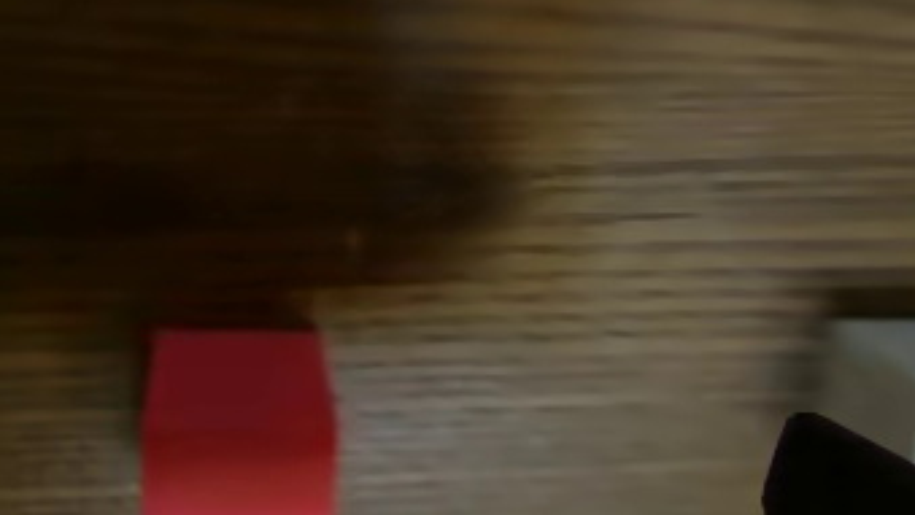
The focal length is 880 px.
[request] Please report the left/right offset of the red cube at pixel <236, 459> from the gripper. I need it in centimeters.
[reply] About 1.4 cm to the left, I think.
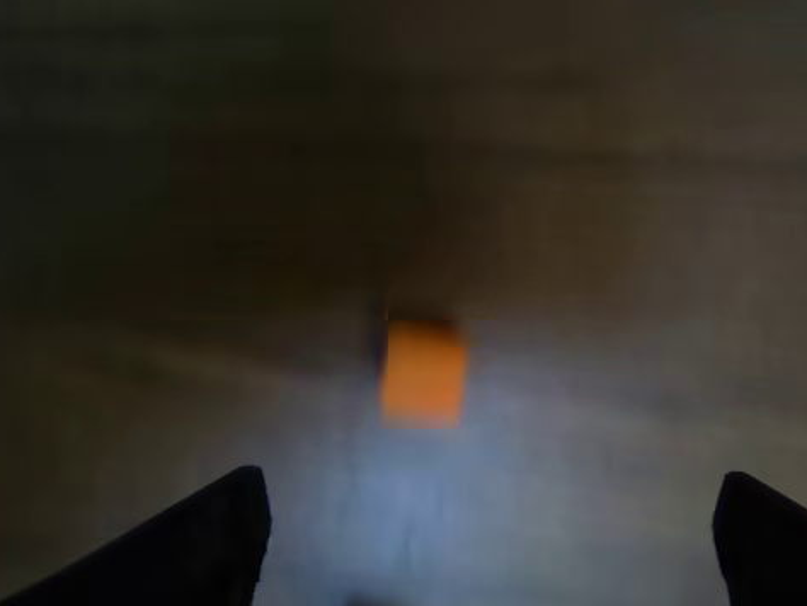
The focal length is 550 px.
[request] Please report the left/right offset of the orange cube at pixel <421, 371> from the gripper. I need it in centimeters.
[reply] About 2.6 cm to the left, I think.
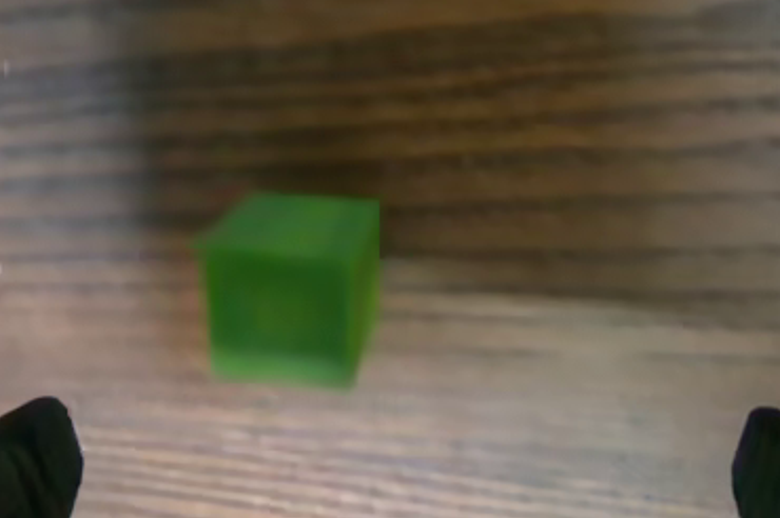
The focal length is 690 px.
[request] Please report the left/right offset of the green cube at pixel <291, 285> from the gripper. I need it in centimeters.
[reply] About 1.8 cm to the left, I think.
